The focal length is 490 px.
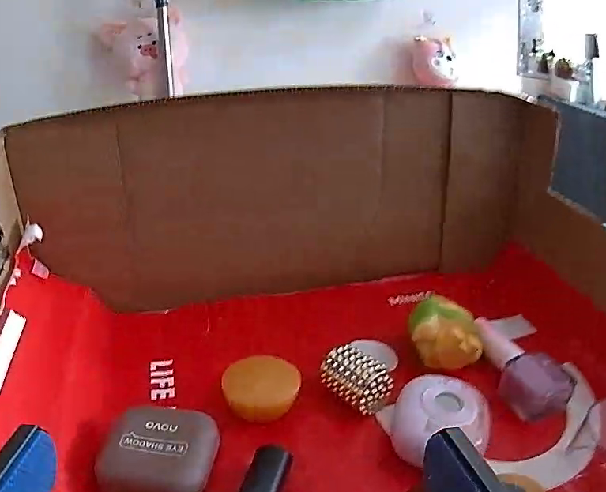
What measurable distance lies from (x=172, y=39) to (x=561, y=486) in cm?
106.2

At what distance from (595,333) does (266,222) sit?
22.4 cm

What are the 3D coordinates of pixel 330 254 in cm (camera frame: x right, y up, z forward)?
(1.9, -0.6, 32.7)

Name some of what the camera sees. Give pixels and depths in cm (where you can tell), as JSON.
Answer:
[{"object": "studded silver ring", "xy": [356, 380]}, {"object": "small orange puck", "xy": [261, 388], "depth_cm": 22.0}, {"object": "cardboard tray", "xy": [281, 204], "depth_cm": 30.4}, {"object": "brown eye shadow case", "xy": [156, 455], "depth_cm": 17.8}]

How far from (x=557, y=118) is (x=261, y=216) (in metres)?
0.21

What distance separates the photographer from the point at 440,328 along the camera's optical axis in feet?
0.82

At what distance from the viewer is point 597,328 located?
0.27 m

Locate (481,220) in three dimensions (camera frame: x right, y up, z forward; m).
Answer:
(0.133, 0.021, 0.346)

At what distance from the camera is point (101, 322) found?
278mm

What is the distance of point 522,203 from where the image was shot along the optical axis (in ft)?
1.13

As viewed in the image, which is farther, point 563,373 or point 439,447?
point 563,373

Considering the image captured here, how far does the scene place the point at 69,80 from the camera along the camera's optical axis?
3.381 ft

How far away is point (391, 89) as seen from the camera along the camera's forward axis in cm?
28.9

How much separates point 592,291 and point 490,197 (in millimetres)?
103

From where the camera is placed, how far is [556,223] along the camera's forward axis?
0.31 meters

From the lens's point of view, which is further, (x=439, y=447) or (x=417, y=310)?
(x=417, y=310)

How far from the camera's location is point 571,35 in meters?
1.36

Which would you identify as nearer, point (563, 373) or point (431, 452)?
point (431, 452)
